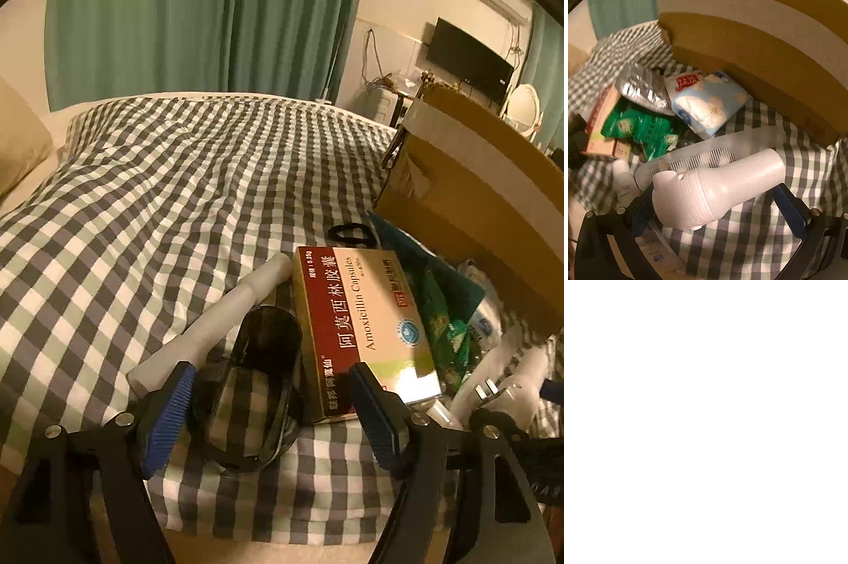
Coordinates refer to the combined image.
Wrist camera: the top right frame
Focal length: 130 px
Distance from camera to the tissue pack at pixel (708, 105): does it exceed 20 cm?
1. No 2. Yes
1
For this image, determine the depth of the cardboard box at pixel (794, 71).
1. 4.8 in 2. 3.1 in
2
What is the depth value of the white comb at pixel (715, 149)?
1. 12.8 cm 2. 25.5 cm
1
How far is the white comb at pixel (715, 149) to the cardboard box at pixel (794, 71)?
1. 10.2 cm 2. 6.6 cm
1
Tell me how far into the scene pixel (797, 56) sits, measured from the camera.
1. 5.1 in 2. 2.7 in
2
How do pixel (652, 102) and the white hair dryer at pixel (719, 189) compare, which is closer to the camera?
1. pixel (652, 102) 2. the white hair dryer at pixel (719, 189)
2
